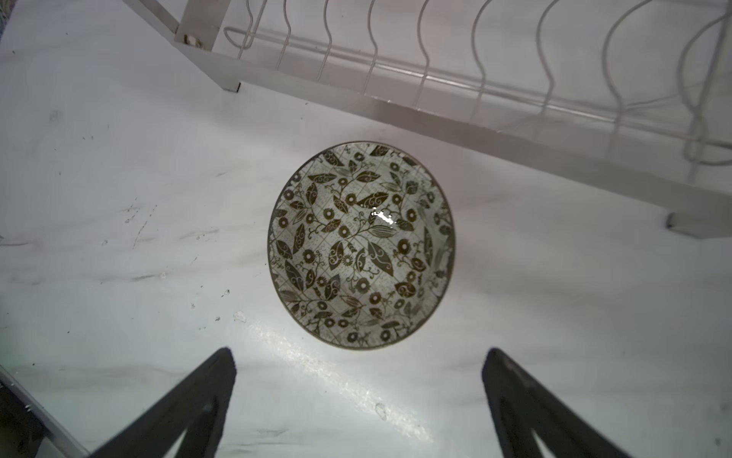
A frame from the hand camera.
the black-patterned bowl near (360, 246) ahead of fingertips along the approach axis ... 11.1 centimeters
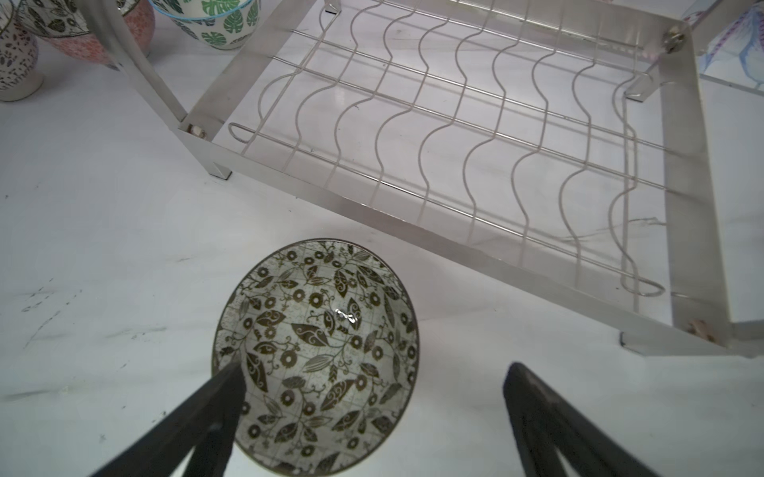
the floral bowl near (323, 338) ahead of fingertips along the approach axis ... 8.1 centimeters
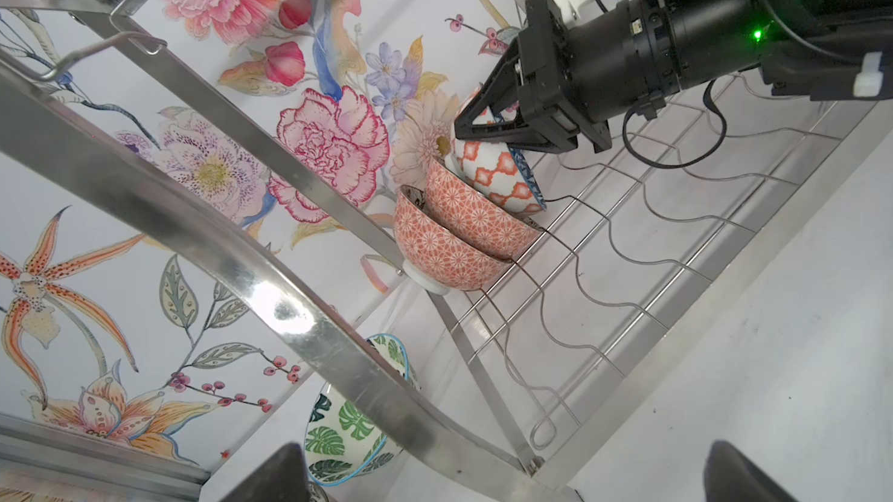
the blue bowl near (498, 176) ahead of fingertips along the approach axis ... 23.4 centimeters
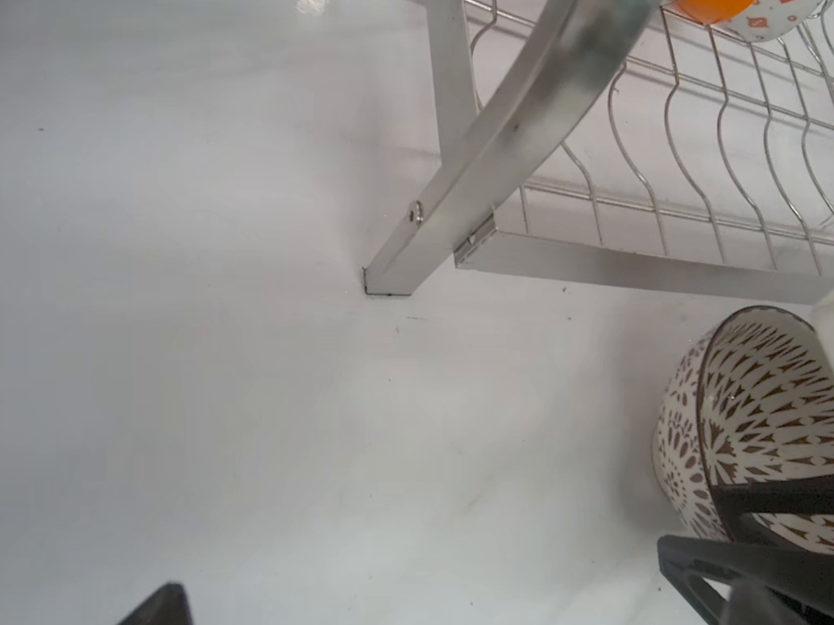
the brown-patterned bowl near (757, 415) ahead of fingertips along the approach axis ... 13.9 centimeters
